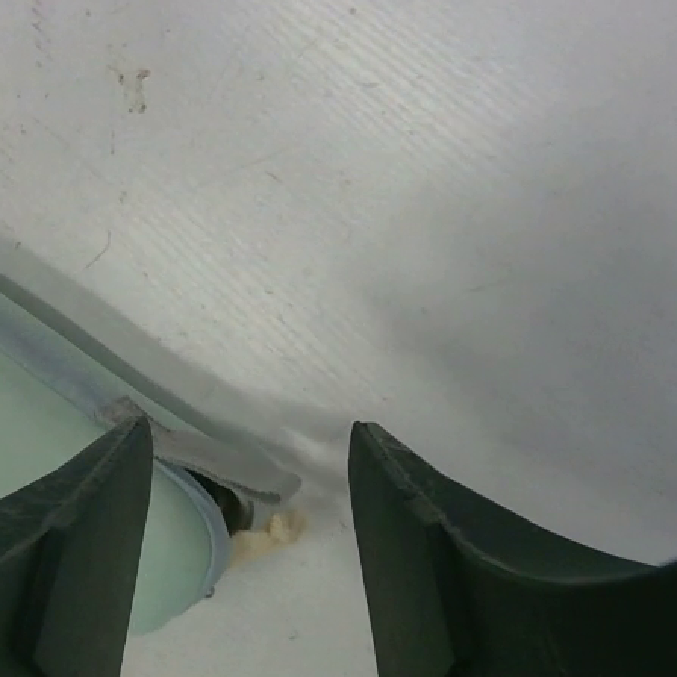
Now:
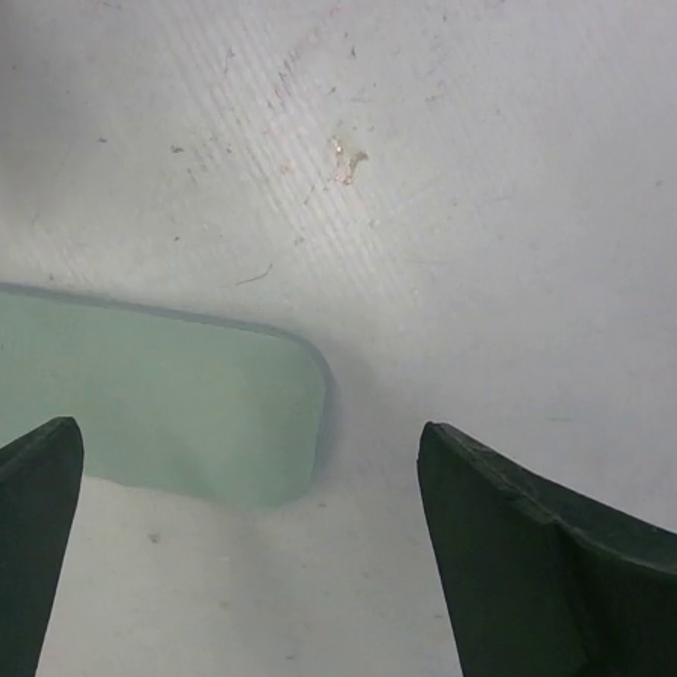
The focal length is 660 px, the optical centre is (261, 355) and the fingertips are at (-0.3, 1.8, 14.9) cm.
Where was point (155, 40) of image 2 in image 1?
out of view
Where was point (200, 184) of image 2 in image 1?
[15, 178]
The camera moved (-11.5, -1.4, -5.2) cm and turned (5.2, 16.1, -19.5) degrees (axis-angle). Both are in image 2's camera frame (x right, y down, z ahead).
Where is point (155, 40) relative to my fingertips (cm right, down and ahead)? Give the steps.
Match in image 1: out of view, so can't triangulate
Depth by eye ≈ 28.3 cm
Right of the camera = (x - centre x) * depth / focal length = (155 - 261) * 28.3 / 660 = -4.5 cm
Down from the camera = (y - centre y) * depth / focal length = (40 - 355) * 28.3 / 660 = -13.5 cm
From the fingertips = (right, down, depth) - fingertips = (-4.5, -13.5, 28.3) - (-0.3, 1.8, 14.9) = (-4.2, -15.3, 13.4) cm
Would closing now pinch that exact spot? no
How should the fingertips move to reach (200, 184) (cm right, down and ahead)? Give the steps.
Match in image 1: (15, 178)
Lens distortion: small
With the camera's turn undone = (15, 178) rotated by (-5.2, -16.1, 19.5) degrees = (-135, 106)
Shift in x = -135 - 200 = -335 px
Pixels from centre = -135 - 261 = -396 px
Depth = (focal length * move right - pixels from centre * move ahead) / shift = (660 * (-11.5) - (-396) * (-5.2)) / (-335) = (-7590 - 2059.2) / (-335) = -9649.2 / (-335) = 28.8 cm
Right of the camera = (x - centre x) * depth / focal length = (200 - 261) * 28.8 / 660 = -2.7 cm
Down from the camera = (y - centre y) * depth / focal length = (184 - 355) * 28.8 / 660 = -7.5 cm
From the fingertips = (right, down, depth) - fingertips = (-2.7, -7.5, 28.8) - (-0.3, 1.8, 14.9) = (-2.4, -9.3, 13.9) cm
Would closing now pinch that exact spot? no
